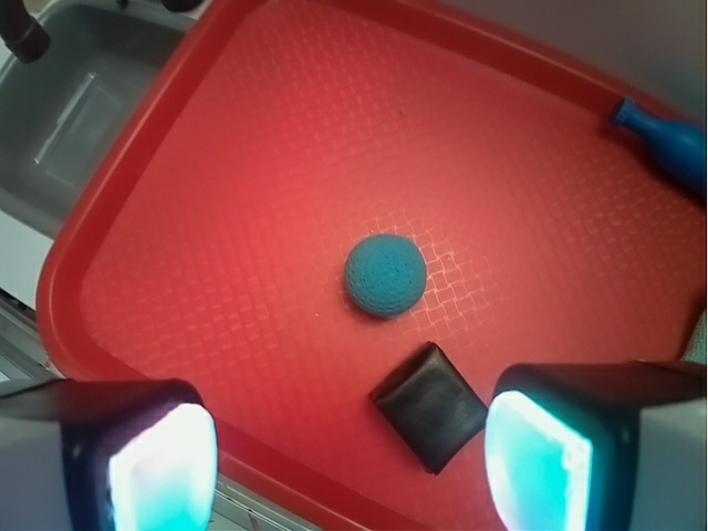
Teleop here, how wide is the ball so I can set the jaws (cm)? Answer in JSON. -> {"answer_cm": 3.9}
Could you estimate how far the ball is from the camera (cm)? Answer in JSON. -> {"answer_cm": 17.3}
